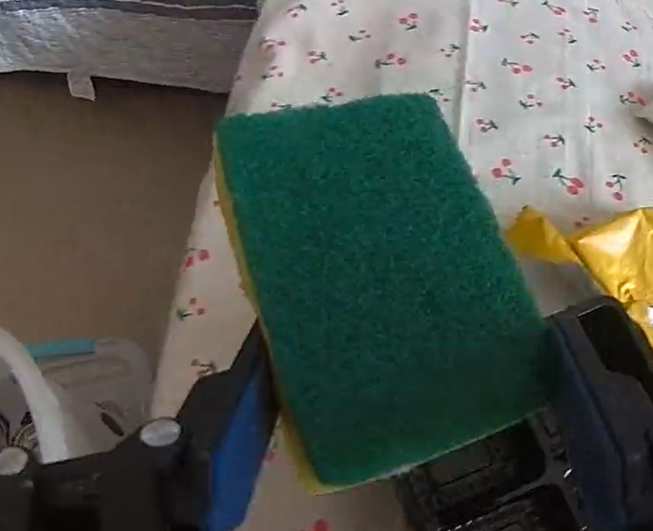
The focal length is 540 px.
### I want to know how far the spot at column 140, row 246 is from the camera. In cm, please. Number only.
62.8

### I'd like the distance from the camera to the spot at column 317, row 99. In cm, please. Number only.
30.4

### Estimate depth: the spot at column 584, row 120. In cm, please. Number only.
28.2

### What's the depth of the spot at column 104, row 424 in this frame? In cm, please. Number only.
33.2

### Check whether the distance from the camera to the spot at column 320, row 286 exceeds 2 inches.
Yes

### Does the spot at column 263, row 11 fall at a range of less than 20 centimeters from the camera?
No

